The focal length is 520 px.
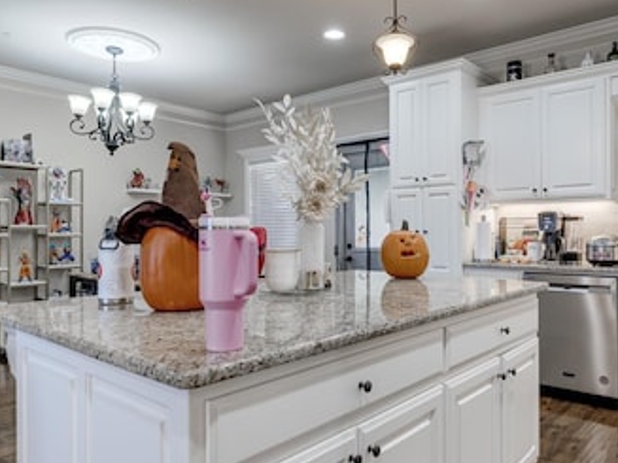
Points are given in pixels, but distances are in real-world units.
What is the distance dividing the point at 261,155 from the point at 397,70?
13.8 ft

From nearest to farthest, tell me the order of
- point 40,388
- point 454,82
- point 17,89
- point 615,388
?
point 40,388 → point 615,388 → point 454,82 → point 17,89

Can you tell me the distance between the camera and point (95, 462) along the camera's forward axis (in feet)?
4.01

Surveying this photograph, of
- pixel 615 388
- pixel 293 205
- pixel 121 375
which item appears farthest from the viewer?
pixel 615 388

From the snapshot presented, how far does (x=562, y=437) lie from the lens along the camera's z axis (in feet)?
9.63

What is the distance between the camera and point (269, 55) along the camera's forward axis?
4.84m

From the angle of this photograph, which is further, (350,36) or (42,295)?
(42,295)

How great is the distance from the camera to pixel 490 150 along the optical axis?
4.32 m

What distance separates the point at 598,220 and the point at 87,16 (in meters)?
4.19

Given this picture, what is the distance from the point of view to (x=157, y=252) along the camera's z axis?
1495mm

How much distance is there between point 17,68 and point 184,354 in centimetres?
533

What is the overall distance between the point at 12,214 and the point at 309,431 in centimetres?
512

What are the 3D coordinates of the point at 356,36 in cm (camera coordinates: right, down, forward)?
(41, -162, 436)

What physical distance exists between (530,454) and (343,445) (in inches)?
58.1

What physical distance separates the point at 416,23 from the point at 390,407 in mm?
3447

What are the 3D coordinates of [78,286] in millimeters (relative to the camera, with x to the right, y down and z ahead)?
(-2263, 546, 5317)

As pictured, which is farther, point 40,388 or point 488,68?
point 488,68

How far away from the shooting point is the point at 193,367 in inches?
37.3

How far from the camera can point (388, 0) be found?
3.68 meters

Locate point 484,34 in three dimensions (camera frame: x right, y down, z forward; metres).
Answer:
(1.47, -1.63, 4.28)

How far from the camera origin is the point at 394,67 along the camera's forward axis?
2771 mm

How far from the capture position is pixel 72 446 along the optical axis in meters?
1.32

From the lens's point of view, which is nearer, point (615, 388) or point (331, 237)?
point (615, 388)
